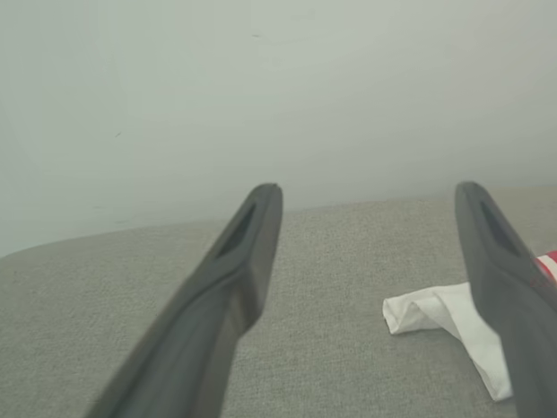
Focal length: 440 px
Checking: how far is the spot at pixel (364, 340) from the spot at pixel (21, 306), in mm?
289 millimeters.
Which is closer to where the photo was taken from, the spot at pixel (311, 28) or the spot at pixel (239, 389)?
The spot at pixel (239, 389).
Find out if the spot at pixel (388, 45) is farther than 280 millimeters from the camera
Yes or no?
Yes.
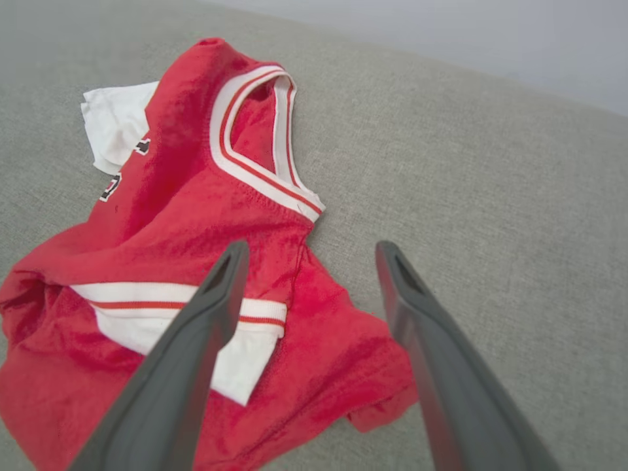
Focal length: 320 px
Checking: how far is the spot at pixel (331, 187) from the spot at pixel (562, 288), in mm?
168 millimeters.
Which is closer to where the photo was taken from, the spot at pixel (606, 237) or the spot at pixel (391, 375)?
The spot at pixel (391, 375).
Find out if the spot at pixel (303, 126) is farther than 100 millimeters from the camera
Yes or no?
Yes.
